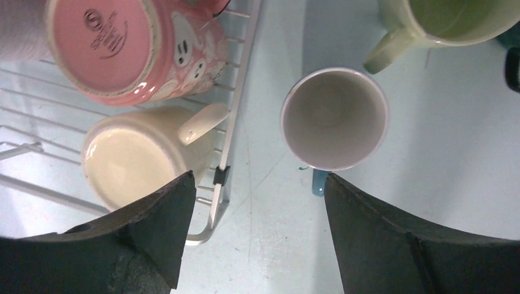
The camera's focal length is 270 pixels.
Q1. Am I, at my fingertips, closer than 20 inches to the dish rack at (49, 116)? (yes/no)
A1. yes

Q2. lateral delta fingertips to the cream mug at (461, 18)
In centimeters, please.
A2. About 18.8 centimeters to the right.

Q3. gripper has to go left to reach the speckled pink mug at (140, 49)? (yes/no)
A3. yes

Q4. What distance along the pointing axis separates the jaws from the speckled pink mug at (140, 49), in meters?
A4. 0.063 meters forward.

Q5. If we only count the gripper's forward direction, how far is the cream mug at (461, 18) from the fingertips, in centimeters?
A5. 16.6 centimeters.

